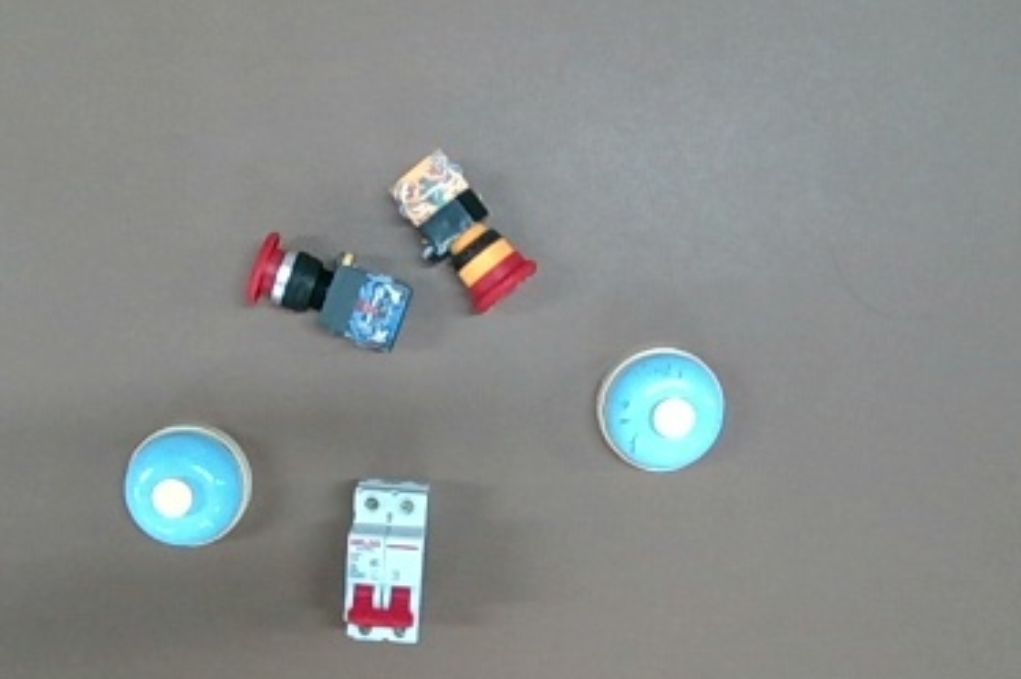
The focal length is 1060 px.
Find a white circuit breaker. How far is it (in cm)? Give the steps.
Pixel: (390, 513)
Edge pixels: (380, 638), (390, 482)
Span in the image = sqrt((390 - 380)^2 + (638 - 482)^2) = 156 px
True span ≈ 7.6 cm
Distance from the camera = focal length * true span / span in the image = 1060 * 7.6 / 156 = 51.6 cm
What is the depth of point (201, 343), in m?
0.550
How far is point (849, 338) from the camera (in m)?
0.551
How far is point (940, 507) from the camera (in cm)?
56.5
